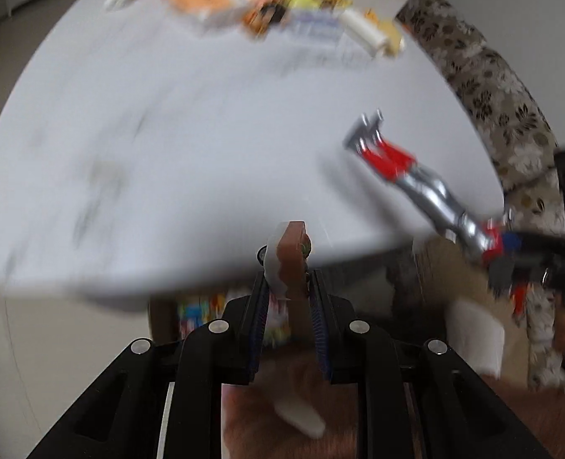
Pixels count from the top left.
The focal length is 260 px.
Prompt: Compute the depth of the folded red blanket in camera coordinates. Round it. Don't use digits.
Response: not in the image

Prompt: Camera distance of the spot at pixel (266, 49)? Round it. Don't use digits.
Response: eleven inches

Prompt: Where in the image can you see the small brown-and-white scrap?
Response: (289, 255)

